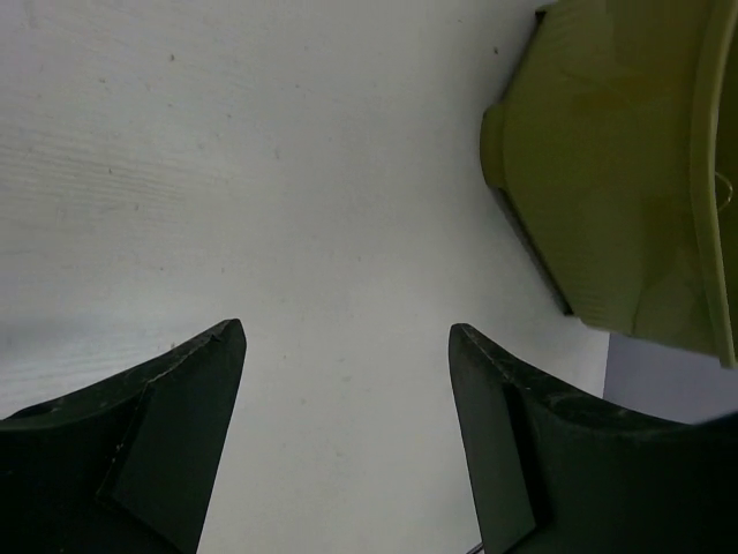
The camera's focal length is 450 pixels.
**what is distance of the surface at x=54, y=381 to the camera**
About 19.1 centimetres.

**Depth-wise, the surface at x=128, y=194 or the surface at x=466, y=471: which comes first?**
The surface at x=128, y=194.

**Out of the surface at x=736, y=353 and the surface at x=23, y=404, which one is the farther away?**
The surface at x=736, y=353.

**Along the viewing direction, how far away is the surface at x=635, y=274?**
About 39.3 centimetres.

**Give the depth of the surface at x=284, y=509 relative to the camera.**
About 28.4 centimetres.

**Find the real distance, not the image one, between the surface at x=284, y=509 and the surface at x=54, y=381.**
About 16.0 centimetres.

